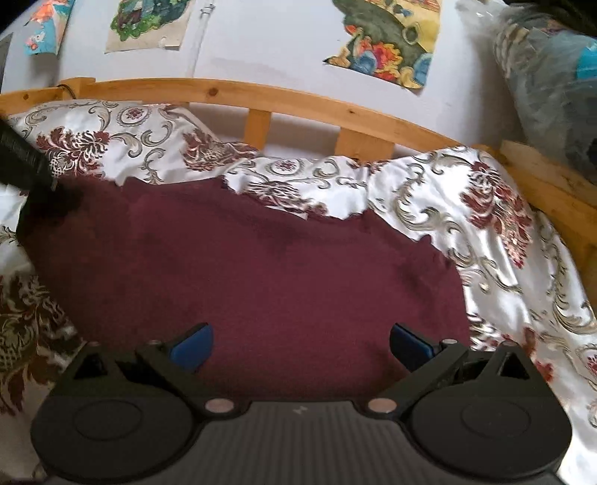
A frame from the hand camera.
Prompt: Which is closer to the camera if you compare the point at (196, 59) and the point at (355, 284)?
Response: The point at (355, 284)

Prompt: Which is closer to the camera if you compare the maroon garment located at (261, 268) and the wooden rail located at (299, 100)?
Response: The maroon garment

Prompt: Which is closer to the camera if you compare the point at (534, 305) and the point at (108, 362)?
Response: The point at (108, 362)

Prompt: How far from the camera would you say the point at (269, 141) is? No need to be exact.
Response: 54 centimetres

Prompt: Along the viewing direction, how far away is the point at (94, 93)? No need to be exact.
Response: 45 centimetres

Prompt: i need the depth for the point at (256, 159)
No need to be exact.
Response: 48 centimetres

